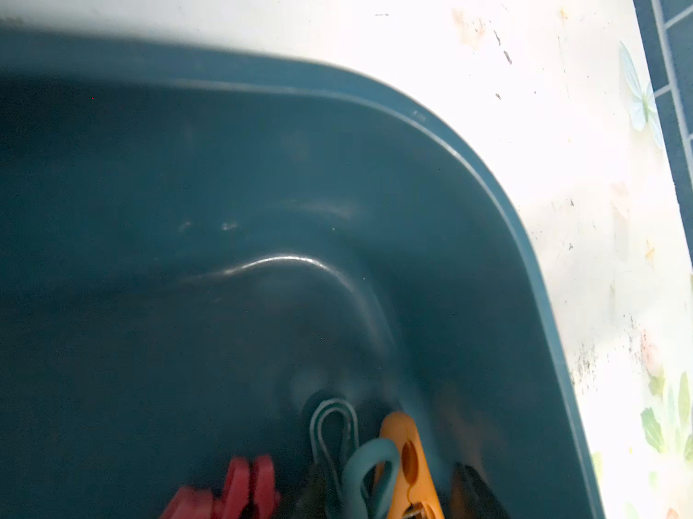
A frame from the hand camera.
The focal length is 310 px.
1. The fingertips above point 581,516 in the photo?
yes
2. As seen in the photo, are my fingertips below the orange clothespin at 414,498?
no
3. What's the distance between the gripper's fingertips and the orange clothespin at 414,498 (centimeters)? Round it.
2 centimeters
